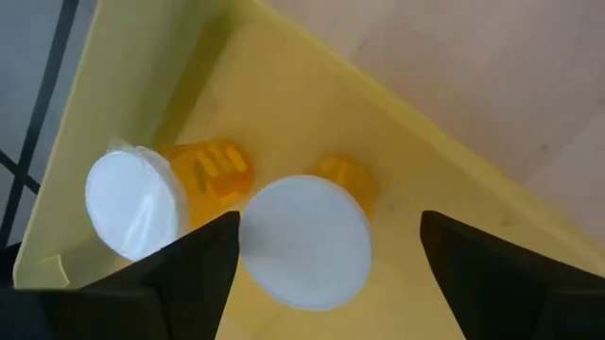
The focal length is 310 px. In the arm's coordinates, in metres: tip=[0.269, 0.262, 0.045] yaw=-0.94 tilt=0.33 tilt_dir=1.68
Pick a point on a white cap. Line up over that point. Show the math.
White cap: at (305, 241)
Going straight down, the gripper lands at: (333, 226)
Error right in the image ≈ -0.004 m
Error up in the image ≈ 0.001 m
Image right, in the arm's axes = (cos(yaw), sin(yaw)) = (cos(-0.94), sin(-0.94)) = (0.590, -0.808)
Image up, in the arm's axes = (-sin(yaw), cos(yaw)) = (0.808, 0.590)
Move = error right × image right + error up × image up = -0.004 × (0.590, -0.808) + 0.001 × (0.808, 0.590) = (-0.002, 0.004) m
Target = tip + move = (0.269, 0.262) + (-0.002, 0.004) = (0.267, 0.266) m
Length of the move = √((-0.002)² + 0.004²) = 0.004 m
Already lined up (within 0.02 m)? 0.004 < 0.02, so yes
